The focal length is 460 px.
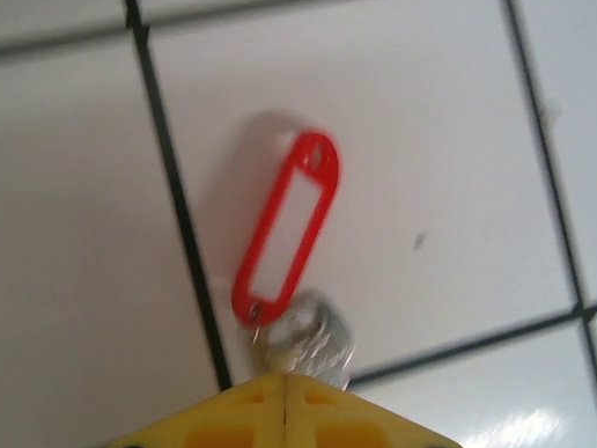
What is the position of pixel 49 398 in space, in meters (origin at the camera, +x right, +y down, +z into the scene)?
(-0.059, 0.042, 0.105)

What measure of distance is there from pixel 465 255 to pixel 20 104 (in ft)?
0.388

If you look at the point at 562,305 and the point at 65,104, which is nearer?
the point at 65,104

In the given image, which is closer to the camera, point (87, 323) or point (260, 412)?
point (260, 412)

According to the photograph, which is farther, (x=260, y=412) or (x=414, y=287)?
(x=414, y=287)

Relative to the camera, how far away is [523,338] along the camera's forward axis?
0.126m

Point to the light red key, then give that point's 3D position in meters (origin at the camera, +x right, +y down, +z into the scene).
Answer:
[287,228], at (-0.003, 0.001, 0.115)

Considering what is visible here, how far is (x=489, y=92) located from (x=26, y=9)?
12.0 cm

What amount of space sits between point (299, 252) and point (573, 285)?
0.255 ft

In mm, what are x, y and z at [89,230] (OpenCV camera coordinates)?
(-50, 2, 108)

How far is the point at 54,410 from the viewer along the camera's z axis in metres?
0.105

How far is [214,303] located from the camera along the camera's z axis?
11.2cm

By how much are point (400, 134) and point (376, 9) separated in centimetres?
3.3

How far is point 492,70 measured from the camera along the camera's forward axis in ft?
0.415

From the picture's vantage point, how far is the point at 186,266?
111 mm

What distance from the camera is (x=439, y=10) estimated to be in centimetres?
12.4

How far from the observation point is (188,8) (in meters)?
0.113

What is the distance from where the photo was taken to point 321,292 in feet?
0.383
